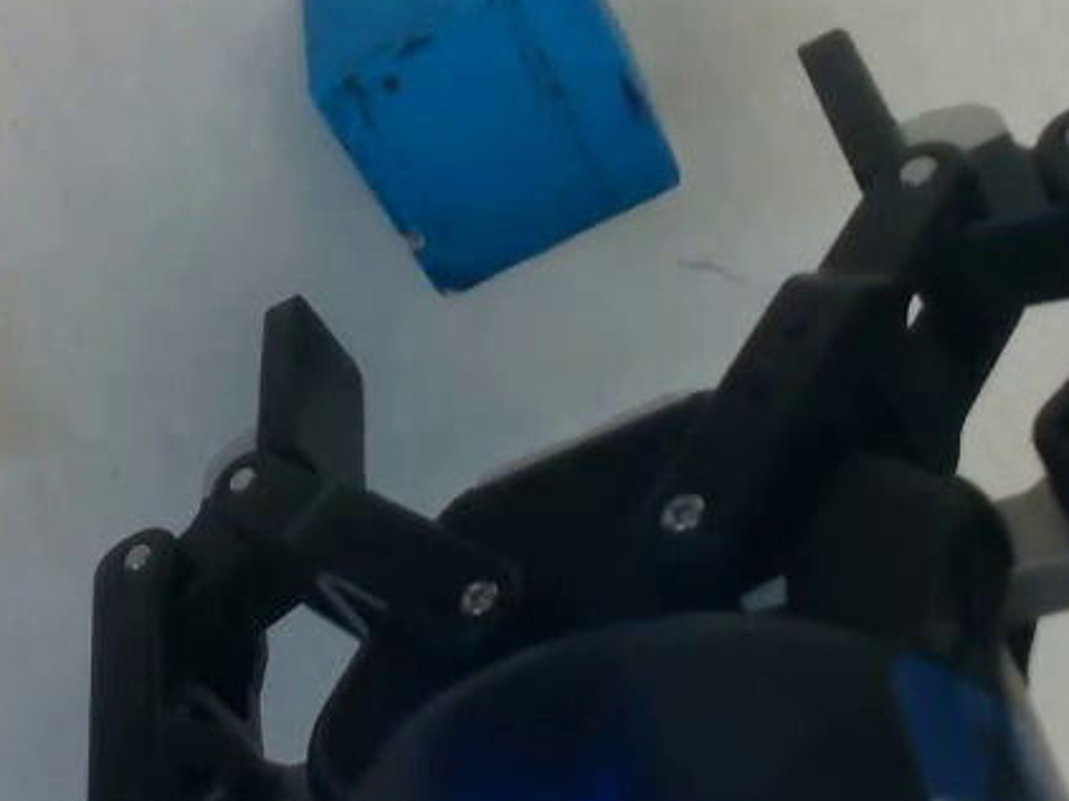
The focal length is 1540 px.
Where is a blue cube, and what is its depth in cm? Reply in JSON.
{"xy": [487, 64], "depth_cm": 25.2}
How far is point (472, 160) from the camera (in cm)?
26.3
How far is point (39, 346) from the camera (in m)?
0.34
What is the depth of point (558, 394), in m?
0.36
